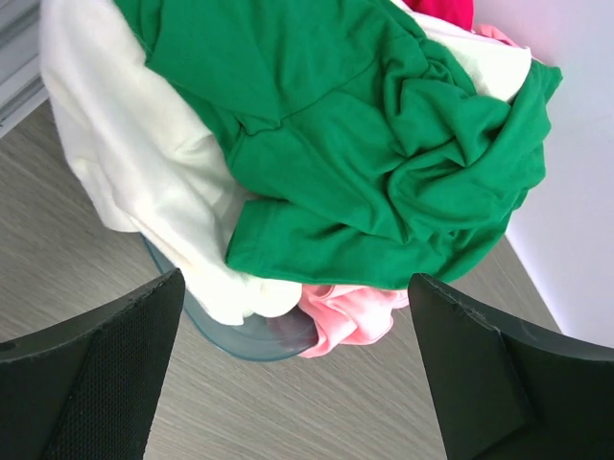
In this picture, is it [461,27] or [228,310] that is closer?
[228,310]

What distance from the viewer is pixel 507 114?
26.8cm

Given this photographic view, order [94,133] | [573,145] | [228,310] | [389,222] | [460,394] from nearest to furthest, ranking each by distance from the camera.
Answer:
[460,394] < [94,133] < [228,310] < [389,222] < [573,145]

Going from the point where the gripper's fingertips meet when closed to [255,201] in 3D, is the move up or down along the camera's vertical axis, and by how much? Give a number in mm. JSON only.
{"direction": "up", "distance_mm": 39}

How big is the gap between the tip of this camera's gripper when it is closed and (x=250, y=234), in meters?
0.101

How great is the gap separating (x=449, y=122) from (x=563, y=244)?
39.3 centimetres

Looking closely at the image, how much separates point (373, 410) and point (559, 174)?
1.162 feet

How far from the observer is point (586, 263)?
53.3 centimetres

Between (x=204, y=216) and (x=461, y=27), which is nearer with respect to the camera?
(x=204, y=216)

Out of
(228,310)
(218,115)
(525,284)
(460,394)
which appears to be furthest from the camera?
(525,284)

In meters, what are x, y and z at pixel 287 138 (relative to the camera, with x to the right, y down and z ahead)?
(-0.013, -0.061, 0.244)

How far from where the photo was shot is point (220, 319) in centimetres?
24.4

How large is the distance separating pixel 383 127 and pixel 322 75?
0.198 feet

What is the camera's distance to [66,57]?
17.1 centimetres

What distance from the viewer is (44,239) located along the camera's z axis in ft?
0.850

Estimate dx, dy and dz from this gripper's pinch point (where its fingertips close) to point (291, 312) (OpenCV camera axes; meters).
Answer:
(-0.010, 0.046, 0.150)

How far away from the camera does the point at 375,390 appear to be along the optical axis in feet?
1.457

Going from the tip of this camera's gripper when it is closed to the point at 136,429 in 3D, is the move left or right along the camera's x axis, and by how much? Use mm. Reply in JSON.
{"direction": "left", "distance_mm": 45}

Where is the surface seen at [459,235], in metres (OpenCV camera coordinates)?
(0.137, 0.003, 0.342)

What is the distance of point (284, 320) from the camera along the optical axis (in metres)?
0.291

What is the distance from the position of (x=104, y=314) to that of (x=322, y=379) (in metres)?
0.338

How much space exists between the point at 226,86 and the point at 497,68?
191 millimetres

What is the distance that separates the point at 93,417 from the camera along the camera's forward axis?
0.083m

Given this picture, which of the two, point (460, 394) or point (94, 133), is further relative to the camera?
point (94, 133)

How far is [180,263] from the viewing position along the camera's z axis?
0.217 meters

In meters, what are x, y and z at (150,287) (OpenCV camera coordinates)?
(-0.052, 0.018, 0.123)

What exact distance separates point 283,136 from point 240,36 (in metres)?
0.062
